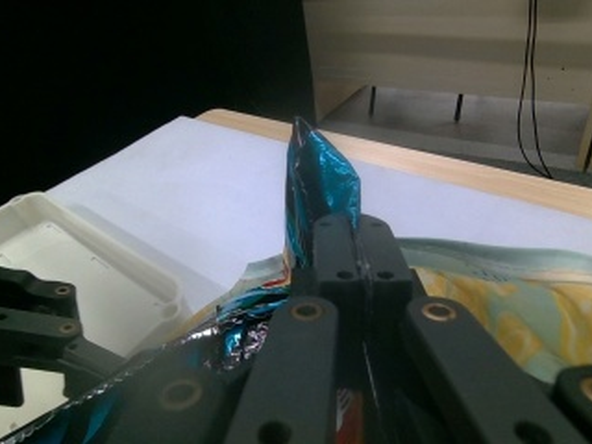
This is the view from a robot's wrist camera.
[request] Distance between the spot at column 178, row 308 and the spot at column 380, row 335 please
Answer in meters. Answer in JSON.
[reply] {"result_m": 0.226}
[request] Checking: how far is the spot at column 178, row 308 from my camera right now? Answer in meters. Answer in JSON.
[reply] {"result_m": 0.280}
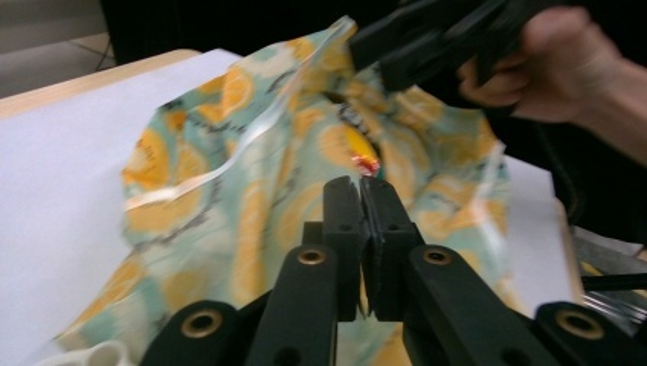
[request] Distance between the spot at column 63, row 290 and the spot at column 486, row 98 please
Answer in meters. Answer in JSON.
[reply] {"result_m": 0.310}
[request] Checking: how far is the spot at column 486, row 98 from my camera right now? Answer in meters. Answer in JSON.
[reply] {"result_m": 0.249}
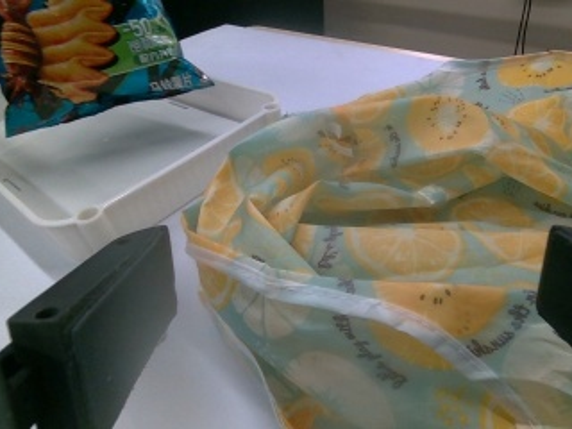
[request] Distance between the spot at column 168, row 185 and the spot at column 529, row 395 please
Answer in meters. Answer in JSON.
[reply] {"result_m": 0.234}
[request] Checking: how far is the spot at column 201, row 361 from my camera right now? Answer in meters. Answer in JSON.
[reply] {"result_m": 0.196}
